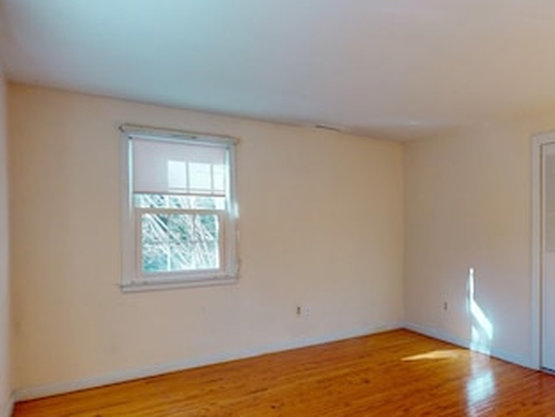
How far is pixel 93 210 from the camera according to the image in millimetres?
4180

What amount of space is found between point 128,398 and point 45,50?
8.12 feet

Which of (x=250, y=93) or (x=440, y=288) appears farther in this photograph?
(x=440, y=288)

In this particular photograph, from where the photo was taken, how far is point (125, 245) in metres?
4.25

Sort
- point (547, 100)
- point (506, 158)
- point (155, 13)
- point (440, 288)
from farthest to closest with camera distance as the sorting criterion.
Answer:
point (440, 288), point (506, 158), point (547, 100), point (155, 13)

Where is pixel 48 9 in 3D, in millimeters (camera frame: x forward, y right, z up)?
(2574, -1054, 955)

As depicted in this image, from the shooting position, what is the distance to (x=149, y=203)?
4.37 meters

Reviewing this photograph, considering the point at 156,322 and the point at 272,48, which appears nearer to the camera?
the point at 272,48

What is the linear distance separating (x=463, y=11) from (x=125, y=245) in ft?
10.7

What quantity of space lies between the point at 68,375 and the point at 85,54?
97.3 inches

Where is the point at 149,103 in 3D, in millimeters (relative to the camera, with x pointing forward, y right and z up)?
(4322, -1025, 889)

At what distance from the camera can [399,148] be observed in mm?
5545

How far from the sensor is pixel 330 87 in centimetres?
350

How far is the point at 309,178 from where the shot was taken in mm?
5019

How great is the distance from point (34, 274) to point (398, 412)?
2954mm

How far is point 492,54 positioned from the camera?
2592 mm

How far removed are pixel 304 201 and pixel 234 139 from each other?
0.97m

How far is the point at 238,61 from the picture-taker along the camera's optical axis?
3.08 meters

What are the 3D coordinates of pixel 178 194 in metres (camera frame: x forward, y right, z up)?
(4.46, -0.83, 0.12)

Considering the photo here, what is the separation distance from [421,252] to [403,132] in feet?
4.75

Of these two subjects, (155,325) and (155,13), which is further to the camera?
(155,325)

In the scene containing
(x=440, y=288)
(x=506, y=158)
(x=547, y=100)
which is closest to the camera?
(x=547, y=100)

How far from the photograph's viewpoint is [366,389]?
3.53 metres
